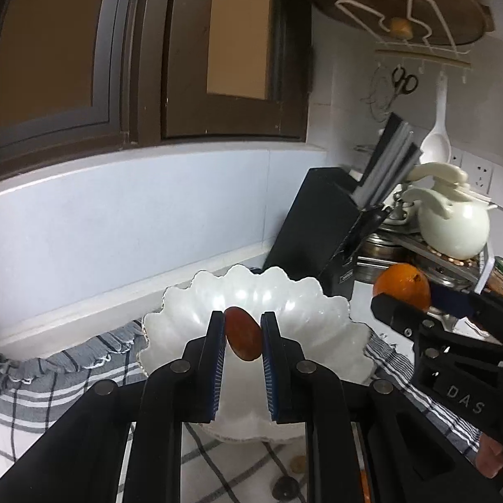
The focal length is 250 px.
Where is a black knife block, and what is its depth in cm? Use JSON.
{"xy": [324, 226], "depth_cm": 35.5}
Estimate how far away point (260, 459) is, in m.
0.203
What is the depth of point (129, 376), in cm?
28.5
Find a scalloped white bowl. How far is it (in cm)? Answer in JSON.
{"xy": [311, 304], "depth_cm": 37.3}
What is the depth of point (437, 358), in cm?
7.6
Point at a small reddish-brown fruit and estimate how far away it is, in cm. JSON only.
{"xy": [242, 333], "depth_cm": 11.3}
